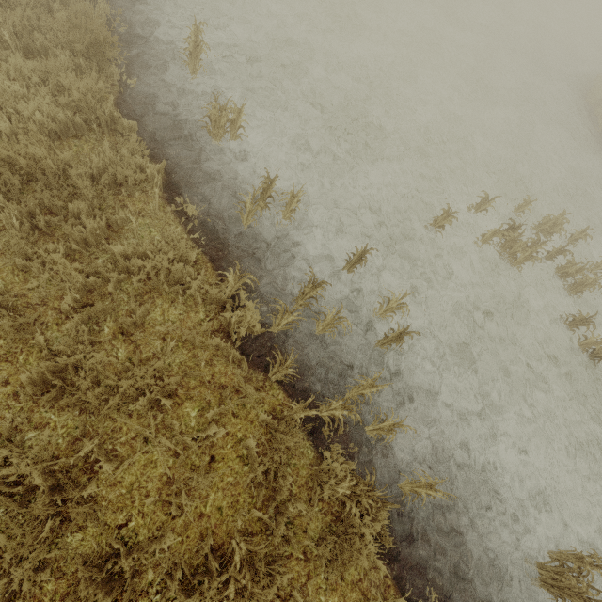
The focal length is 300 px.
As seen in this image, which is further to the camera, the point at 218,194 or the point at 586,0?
the point at 586,0

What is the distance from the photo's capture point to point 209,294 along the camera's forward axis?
3.91 m

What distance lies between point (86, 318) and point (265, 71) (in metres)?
6.58

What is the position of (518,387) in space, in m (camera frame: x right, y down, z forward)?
(3.96, 1.56, 5.47)

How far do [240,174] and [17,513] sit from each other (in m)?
4.89

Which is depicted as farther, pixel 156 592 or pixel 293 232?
pixel 293 232

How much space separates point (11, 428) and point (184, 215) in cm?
299

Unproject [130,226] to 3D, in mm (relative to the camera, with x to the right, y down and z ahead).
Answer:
(-2115, -926, 3729)

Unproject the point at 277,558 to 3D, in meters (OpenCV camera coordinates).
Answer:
(-0.23, 2.54, 2.98)

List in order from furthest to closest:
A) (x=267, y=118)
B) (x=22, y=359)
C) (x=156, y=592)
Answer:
1. (x=267, y=118)
2. (x=22, y=359)
3. (x=156, y=592)

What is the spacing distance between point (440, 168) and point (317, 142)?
3.59m

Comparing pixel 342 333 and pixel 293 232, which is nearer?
pixel 342 333

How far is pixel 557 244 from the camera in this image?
8.16 meters

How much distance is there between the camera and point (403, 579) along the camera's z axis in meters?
3.35

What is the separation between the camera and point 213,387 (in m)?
3.48

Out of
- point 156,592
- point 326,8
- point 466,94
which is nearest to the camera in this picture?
point 156,592

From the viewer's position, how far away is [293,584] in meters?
2.98

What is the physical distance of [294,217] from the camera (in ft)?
16.9

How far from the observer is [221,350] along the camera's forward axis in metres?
3.66

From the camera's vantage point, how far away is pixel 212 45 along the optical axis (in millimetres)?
6395

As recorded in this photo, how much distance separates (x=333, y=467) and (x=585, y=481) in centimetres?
499

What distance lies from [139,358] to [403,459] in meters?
3.55

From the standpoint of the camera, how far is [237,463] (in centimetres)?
324
